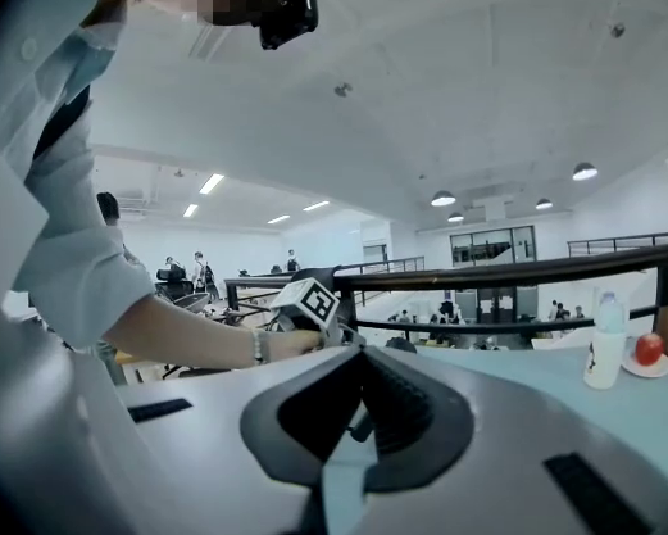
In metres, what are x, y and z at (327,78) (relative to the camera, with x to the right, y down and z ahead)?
(-0.185, -2.526, 1.945)

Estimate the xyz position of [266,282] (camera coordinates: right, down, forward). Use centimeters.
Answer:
(-48.6, 11.3, 137.8)

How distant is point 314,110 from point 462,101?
2.422 meters

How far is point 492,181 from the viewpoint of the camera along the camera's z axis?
4050 millimetres

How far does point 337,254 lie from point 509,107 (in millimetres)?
5703

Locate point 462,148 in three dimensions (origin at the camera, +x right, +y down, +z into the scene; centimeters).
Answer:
(265.2, -251.6, 306.5)

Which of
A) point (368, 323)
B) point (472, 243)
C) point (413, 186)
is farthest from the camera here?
point (472, 243)

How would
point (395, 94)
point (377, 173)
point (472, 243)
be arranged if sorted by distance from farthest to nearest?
1. point (472, 243)
2. point (377, 173)
3. point (395, 94)

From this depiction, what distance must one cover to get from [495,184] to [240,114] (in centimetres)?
633.9

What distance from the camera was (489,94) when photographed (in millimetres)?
1720

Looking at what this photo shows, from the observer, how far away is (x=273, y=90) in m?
2.079

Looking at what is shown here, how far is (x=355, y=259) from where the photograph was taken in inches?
234.70

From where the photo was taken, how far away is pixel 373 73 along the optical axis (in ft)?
6.030

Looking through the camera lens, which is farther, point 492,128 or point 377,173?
point 377,173

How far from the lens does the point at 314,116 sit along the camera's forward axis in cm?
259.3

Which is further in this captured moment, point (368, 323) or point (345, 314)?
point (368, 323)

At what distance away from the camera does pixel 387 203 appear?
15.000 feet

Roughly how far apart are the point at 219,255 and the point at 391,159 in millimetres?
5752

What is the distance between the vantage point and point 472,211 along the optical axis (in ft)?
17.433

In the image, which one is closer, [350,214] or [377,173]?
[377,173]

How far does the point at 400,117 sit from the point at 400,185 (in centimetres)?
228.3

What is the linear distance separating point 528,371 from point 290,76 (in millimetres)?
3378

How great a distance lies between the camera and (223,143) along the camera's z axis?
6.178 ft
